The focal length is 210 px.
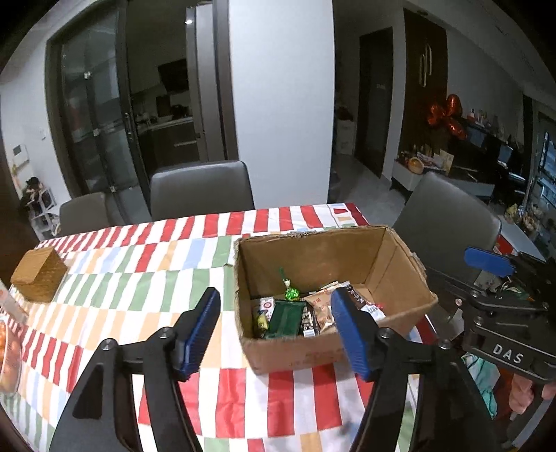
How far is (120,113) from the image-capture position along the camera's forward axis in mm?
1001

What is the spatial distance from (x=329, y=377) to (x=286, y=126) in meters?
1.242

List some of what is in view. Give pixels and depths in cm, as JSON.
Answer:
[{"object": "box", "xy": [400, 257], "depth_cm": 27.2}]

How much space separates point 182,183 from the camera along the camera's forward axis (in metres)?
0.670

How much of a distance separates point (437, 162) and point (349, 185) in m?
1.164

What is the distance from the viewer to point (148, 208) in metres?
1.535

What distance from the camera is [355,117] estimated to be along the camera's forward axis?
2875mm

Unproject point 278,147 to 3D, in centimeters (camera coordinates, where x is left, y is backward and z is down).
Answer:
(-1.6, -123.5, -54.7)

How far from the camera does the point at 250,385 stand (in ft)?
0.849

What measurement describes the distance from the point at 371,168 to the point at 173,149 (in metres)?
3.033

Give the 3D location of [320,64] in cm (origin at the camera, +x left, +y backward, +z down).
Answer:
(-25.5, -90.8, -98.2)

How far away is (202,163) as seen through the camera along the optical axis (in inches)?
27.56

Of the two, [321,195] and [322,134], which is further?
[321,195]

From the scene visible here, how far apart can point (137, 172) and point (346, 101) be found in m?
3.248

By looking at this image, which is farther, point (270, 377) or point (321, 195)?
point (321, 195)

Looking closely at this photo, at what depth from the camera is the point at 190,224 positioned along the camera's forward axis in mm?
579

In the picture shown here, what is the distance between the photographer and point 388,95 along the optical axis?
1971 millimetres
